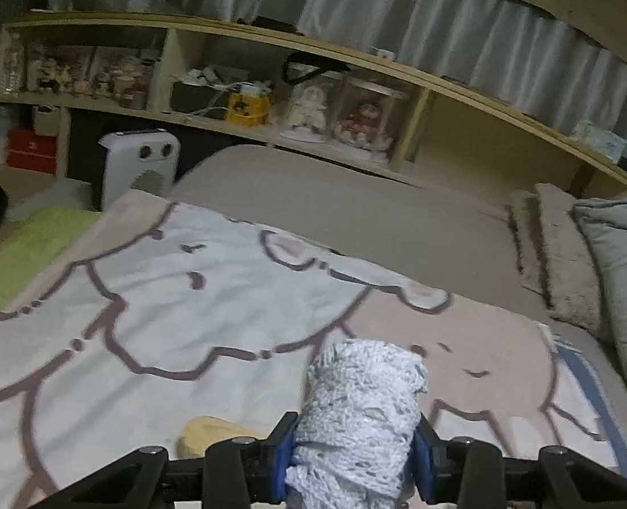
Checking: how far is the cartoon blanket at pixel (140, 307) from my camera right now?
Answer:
41.5 cm.
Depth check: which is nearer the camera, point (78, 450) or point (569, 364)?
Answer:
Point (78, 450).
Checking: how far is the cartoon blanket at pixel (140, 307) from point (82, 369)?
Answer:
10.7 cm.
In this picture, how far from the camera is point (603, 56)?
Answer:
109.3 cm.
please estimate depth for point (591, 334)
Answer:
73.8 cm.
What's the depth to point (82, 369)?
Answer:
31.9 cm.
